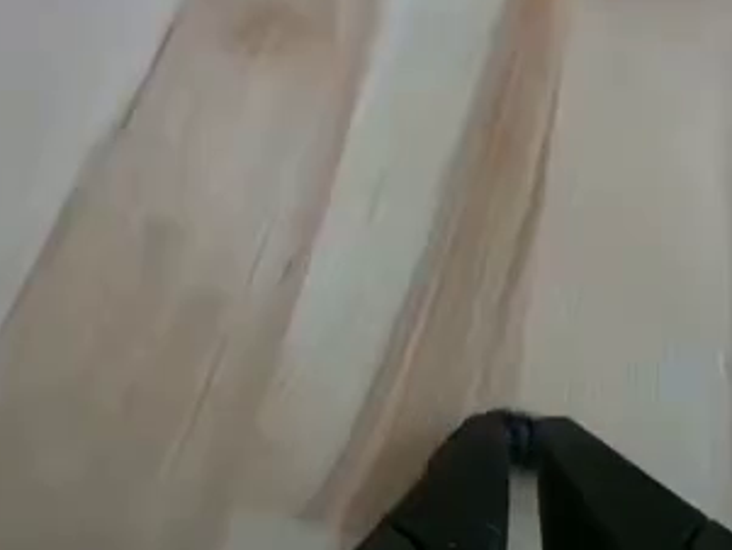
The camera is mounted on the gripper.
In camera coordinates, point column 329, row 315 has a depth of 14.9 centimeters.
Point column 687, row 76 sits 20.9 centimeters from the camera.
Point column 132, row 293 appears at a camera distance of 14.3 centimeters.
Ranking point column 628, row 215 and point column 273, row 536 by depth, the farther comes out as point column 628, row 215.
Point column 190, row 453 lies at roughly 13.1 centimeters from the camera.
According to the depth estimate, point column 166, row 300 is 14.4 centimeters from the camera.
